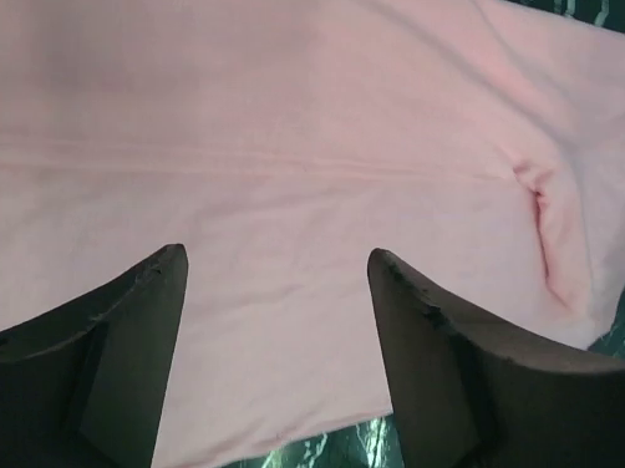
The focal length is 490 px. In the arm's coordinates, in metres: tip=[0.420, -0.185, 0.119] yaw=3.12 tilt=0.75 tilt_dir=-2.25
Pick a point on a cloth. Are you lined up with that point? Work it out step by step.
Cloth: pixel (127, 74)
Where the gripper would land if it went straight down: (174, 180)
Error right in the picture ≈ -0.019 m
Error up in the picture ≈ 0.050 m
Picture right, in the arm's axes = (cos(yaw), sin(yaw)) = (cos(3.12), sin(3.12)) = (-1.000, 0.022)
Picture up, in the arm's axes = (-sin(yaw), cos(yaw)) = (-0.022, -1.000)
Move = error right · picture right + error up · picture up = -0.019 · (-1.000, 0.022) + 0.050 · (-0.022, -1.000) = (0.018, -0.050) m
Goal = tip + move = (0.420, -0.185) + (0.018, -0.050) = (0.438, -0.235) m
Distance to move = √(0.018² + (-0.050)²) = 0.053 m
Lined up (within 0.02 m)? 0.053 ≥ 0.02, so no
